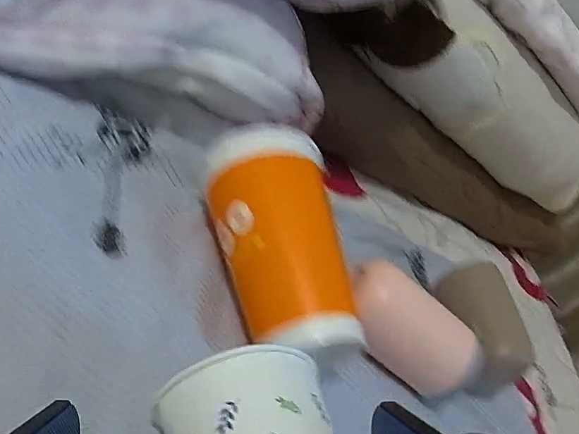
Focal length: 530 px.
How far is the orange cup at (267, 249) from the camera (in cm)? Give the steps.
Physical size: about 6.7 cm
Endpoints: (224, 260), (336, 233)
Apparent size = sqrt((336 - 224)^2 + (260 - 233)^2) = 115 px
Depth = focal length * physical size / apparent size = 530 * 6.7 / 115 = 30.9 cm
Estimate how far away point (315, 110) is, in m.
0.407
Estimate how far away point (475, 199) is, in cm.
67.4
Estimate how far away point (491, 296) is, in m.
0.422
